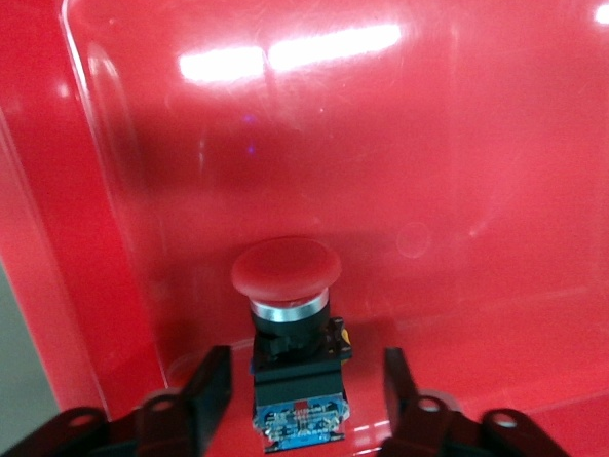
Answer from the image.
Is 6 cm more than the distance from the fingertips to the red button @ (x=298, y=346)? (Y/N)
Y.
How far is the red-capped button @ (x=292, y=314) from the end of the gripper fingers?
0.043 m.
